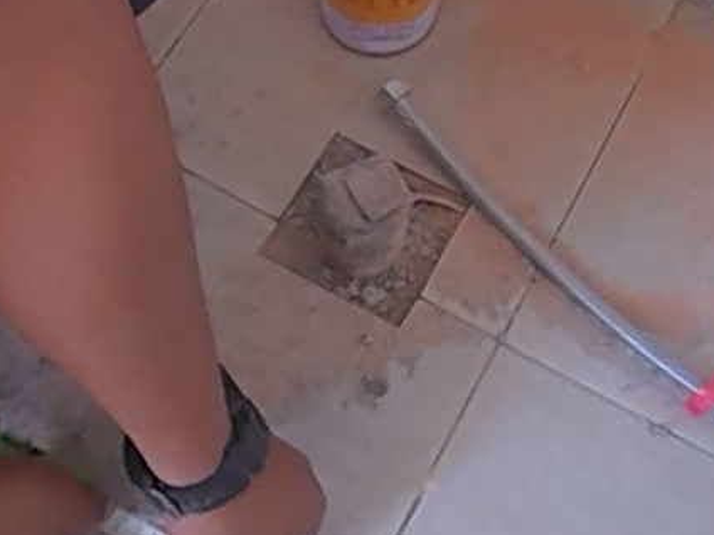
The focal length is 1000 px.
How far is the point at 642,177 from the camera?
2.259ft

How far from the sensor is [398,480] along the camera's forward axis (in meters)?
0.614

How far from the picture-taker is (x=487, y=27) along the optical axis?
722 millimetres

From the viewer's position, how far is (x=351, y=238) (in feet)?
2.003

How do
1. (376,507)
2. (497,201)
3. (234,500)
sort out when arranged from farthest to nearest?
1. (497,201)
2. (376,507)
3. (234,500)

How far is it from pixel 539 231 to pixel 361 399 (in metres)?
0.164

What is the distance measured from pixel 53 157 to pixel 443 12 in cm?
48.7

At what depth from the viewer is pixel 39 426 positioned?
0.616 meters

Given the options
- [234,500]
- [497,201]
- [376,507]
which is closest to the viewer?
[234,500]

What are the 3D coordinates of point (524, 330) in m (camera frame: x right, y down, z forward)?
(0.109, 0.041, 0.651)

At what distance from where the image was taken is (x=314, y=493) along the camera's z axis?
532mm

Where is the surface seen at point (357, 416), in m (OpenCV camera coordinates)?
(0.000, 0.093, 0.627)

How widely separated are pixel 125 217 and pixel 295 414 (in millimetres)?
336

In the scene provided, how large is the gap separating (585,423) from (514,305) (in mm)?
86

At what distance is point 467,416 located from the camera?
0.632 meters

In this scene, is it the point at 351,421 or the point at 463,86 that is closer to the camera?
the point at 351,421

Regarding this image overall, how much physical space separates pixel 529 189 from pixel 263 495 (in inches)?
11.61

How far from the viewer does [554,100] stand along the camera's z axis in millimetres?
710

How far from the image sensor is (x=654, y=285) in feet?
2.192

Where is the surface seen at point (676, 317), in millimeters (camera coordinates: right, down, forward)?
(208, 32, 657)

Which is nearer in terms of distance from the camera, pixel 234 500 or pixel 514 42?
pixel 234 500

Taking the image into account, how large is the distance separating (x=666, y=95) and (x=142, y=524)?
1.490ft

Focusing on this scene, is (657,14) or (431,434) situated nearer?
(431,434)
